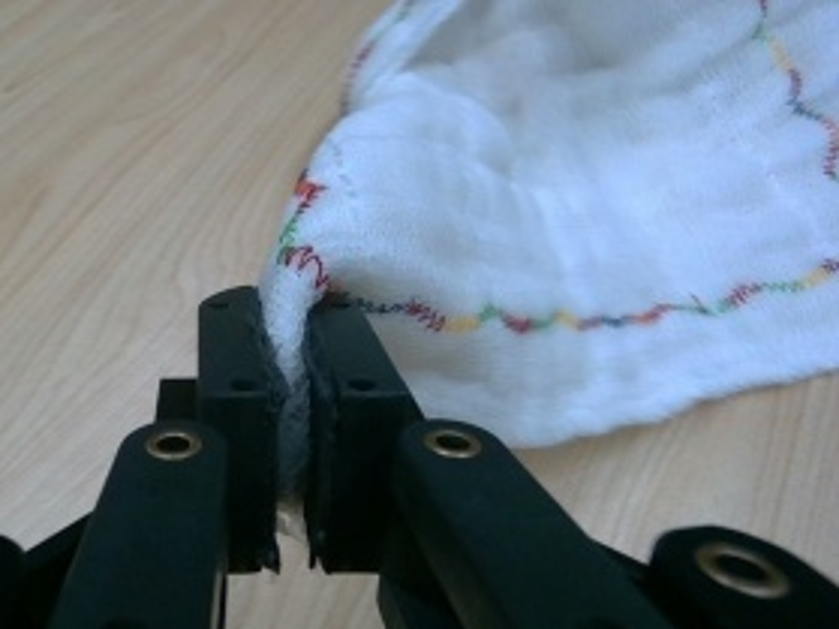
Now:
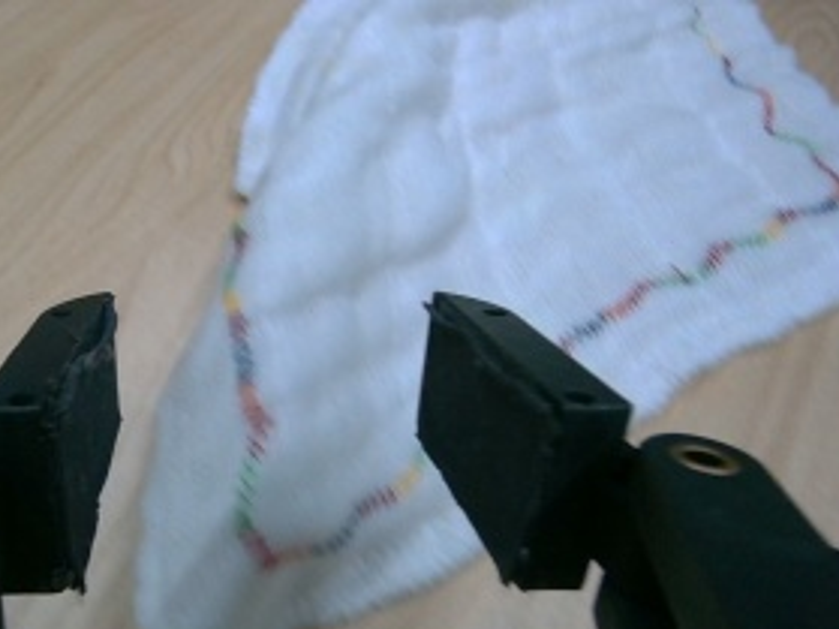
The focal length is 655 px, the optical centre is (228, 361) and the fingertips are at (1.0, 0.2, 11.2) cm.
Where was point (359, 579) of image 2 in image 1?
out of view
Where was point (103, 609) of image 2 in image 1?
out of view
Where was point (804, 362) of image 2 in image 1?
out of view
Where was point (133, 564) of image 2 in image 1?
out of view
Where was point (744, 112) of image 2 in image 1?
[805, 153]
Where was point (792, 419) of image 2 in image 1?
out of view
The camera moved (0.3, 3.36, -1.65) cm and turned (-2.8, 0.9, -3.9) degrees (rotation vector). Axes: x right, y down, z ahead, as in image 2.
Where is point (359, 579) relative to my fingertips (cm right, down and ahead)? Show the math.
Match in image 1: out of view, so can't triangulate
Depth by eye ≈ 15.3 cm
Right of the camera = (x - centre x) · depth / focal length = (359 - 228) · 15.3 / 655 = 3.1 cm
Down from the camera = (y - centre y) · depth / focal length = (579 - 361) · 15.3 / 655 = 5.1 cm
From the fingertips = (right, down, depth) - fingertips = (3.1, 5.1, 15.3) - (1.0, 0.2, 11.2) = (2.1, 4.9, 4.1) cm
Would closing now pinch that exact spot? no
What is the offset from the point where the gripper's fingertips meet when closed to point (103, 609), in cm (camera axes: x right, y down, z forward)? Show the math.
Match in image 1: out of view, so can't triangulate
Depth by eye ≈ 15.2 cm
Right of the camera = (x - centre x) · depth / focal length = (103 - 228) · 15.2 / 655 = -2.9 cm
Down from the camera = (y - centre y) · depth / focal length = (609 - 361) · 15.2 / 655 = 5.8 cm
From the fingertips = (right, down, depth) - fingertips = (-2.9, 5.8, 15.2) - (1.0, 0.2, 11.2) = (-3.9, 5.6, 4.0) cm
Would closing now pinch that exact spot? no
